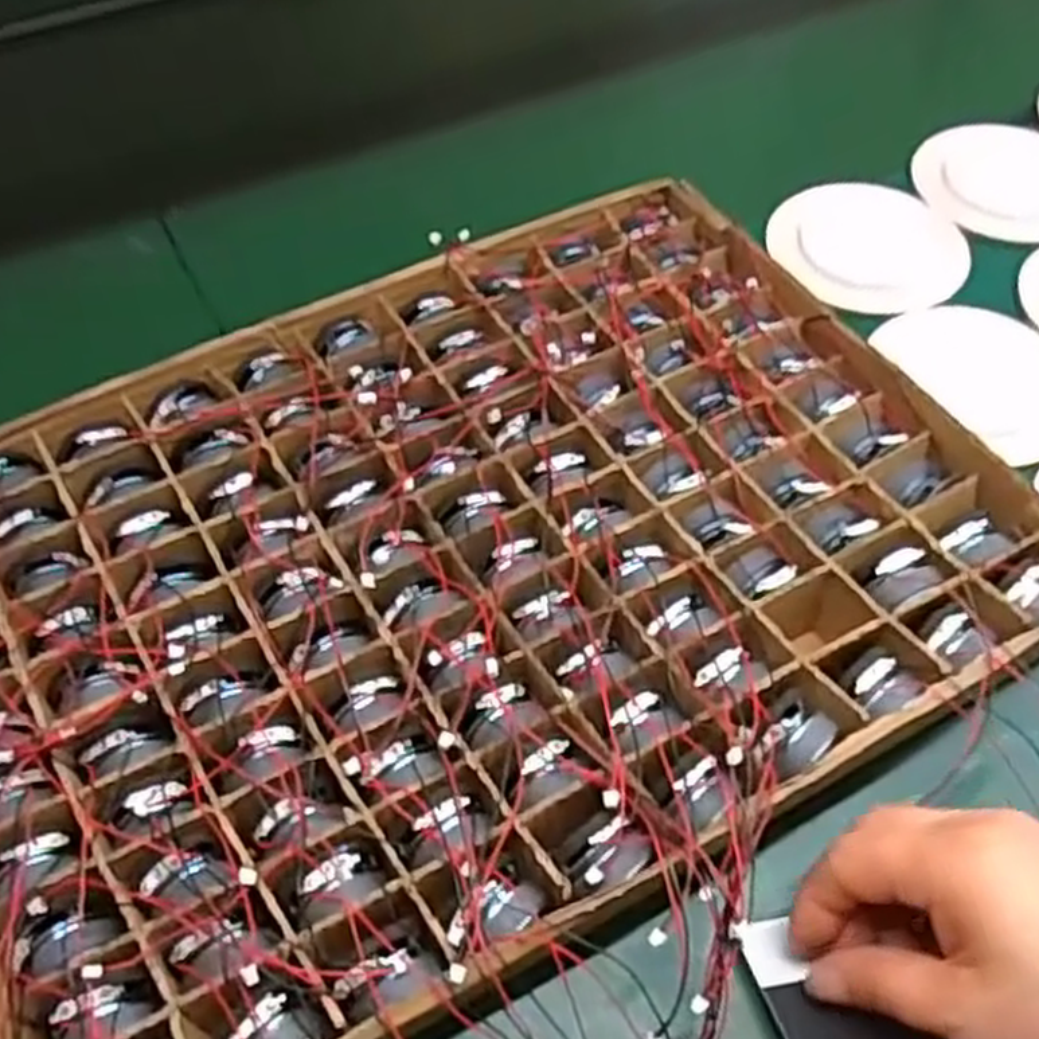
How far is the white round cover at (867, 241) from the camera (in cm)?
55.9
